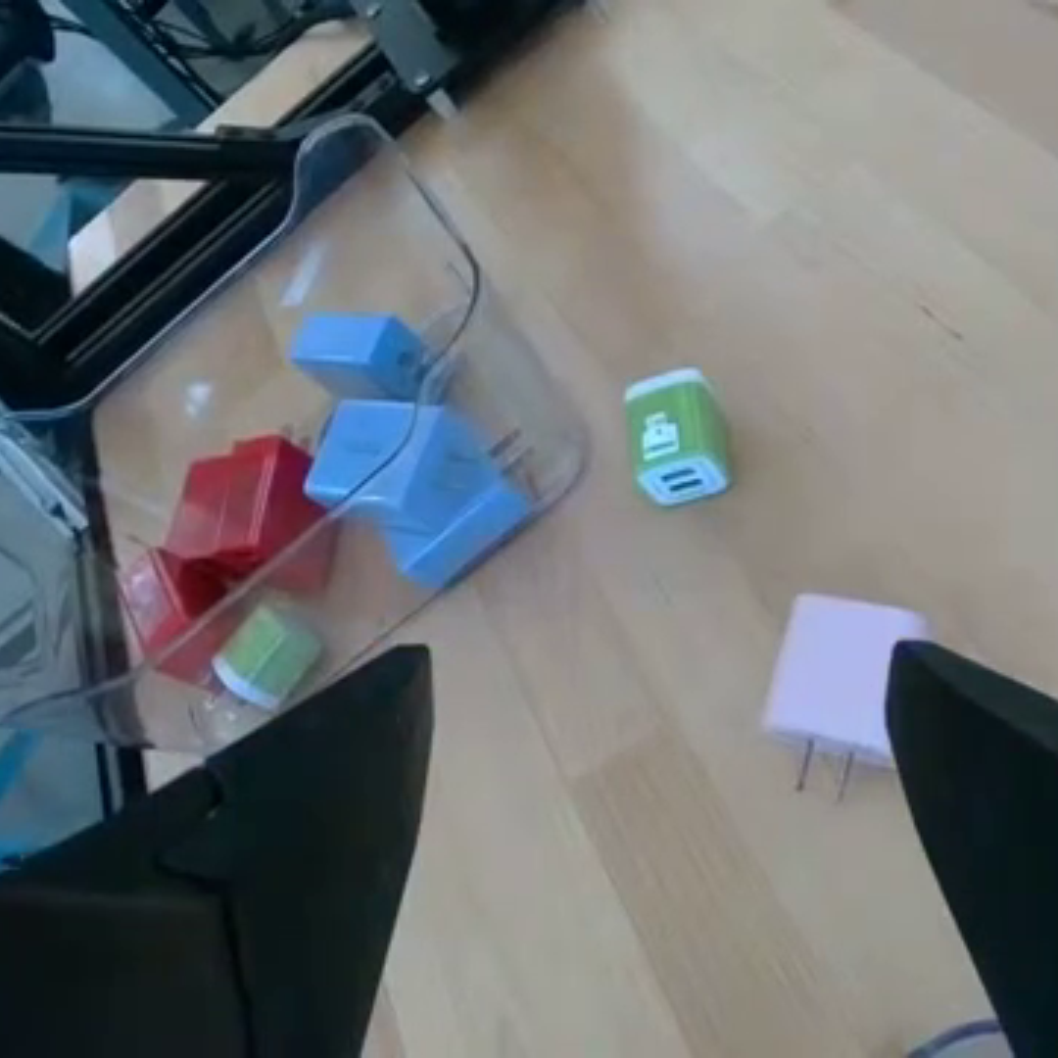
Which has the lower depth value, the green block near (677, 436) or the pink block near (841, 683)? The pink block
Is the green block near (677, 436)'s width under 0.09 metres? (Y/N) Y
What's the length of the vector from the green block near (677, 436) to the pink block near (841, 683)? 0.109 metres
